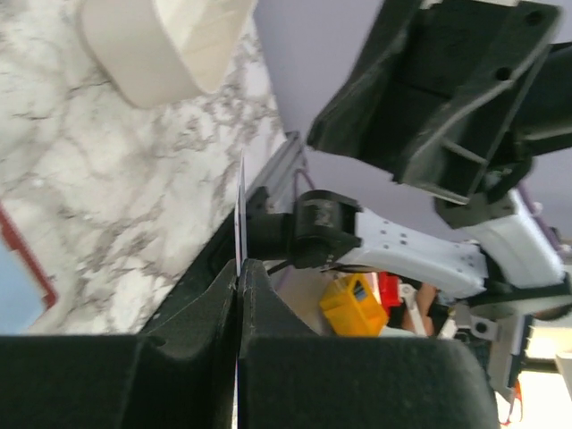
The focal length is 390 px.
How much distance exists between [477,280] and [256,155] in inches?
13.81

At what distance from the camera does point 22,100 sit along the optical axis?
0.808ft

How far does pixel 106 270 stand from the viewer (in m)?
0.303

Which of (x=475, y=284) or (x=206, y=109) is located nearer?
(x=206, y=109)

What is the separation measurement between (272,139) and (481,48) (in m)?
0.470

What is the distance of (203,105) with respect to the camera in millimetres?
461

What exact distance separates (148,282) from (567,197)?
0.727 metres

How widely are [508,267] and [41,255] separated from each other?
0.476 meters

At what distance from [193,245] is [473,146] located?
0.977 feet

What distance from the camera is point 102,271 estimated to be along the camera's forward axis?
29.8 cm

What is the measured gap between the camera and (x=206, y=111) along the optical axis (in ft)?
1.539

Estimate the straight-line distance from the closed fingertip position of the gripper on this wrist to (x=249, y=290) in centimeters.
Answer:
4.1

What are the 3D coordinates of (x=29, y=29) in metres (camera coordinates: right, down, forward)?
(-0.177, -0.127, 0.254)

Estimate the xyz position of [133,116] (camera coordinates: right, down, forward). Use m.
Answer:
(-0.140, -0.090, 0.347)

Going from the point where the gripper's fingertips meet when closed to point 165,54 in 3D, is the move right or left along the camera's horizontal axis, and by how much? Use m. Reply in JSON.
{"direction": "left", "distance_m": 0.073}

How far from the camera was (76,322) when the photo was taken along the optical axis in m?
0.272

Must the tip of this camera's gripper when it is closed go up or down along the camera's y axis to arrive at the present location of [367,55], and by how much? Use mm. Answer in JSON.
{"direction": "up", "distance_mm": 104}

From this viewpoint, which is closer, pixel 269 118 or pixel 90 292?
pixel 90 292

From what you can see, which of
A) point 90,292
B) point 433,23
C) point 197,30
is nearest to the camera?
point 433,23

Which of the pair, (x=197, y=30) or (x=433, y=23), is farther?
(x=197, y=30)

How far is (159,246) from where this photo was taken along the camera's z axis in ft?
1.204

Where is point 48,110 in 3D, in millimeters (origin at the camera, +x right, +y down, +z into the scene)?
(-169, -74, 264)

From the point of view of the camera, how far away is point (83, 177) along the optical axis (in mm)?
288

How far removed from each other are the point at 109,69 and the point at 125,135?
0.056 metres

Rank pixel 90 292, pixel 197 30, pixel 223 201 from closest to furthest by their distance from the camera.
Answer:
pixel 90 292 → pixel 197 30 → pixel 223 201

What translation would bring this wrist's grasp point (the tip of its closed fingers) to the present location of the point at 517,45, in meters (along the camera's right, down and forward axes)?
(0.127, -0.101, 0.043)

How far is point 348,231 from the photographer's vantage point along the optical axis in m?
0.459
